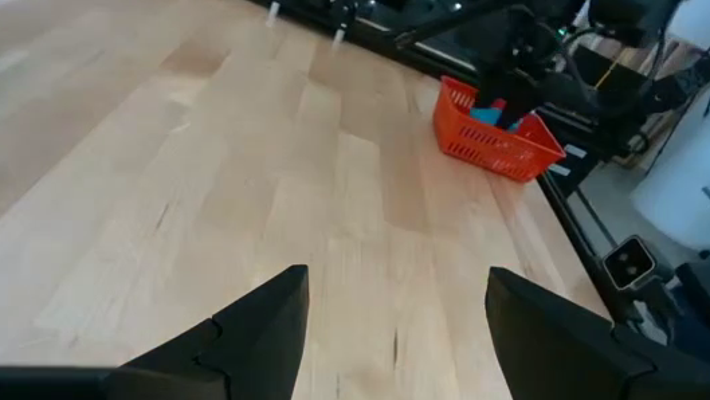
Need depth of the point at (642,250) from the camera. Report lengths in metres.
0.411 meters
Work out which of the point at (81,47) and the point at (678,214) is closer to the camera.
the point at (81,47)
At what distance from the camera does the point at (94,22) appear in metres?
0.438 meters
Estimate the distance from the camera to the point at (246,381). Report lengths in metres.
0.063 meters
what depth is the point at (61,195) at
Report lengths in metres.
0.263 meters
